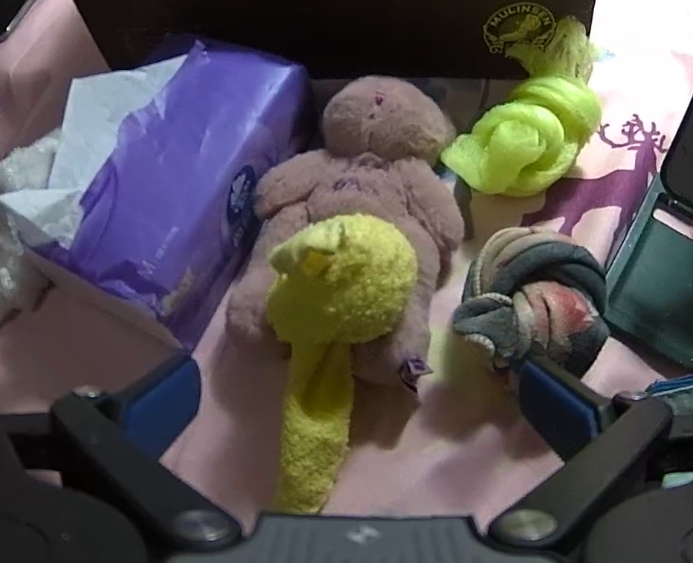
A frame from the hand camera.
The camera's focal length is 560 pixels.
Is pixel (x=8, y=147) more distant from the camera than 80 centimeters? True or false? False
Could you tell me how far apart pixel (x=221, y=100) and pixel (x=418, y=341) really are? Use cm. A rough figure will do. Around 15 centimeters
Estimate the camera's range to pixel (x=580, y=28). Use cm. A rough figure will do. Around 26 centimeters
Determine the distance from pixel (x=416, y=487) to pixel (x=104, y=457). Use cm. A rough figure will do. Around 18 centimeters
